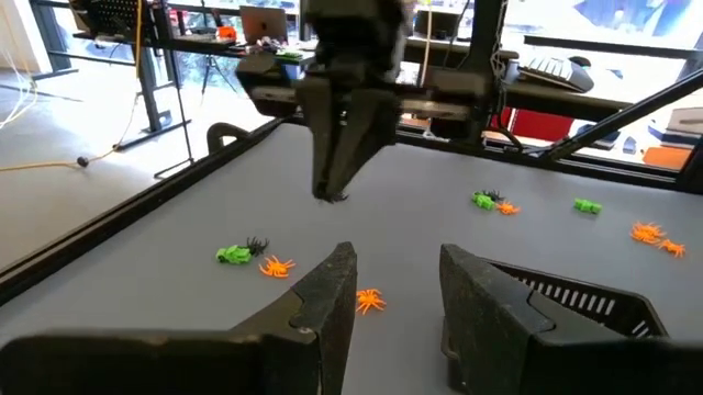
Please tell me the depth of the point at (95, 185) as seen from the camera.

Close to 80.3in.

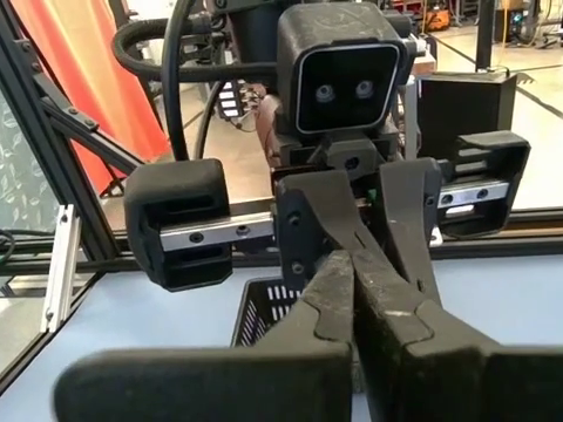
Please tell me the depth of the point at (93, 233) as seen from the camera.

Close to 20.3in.

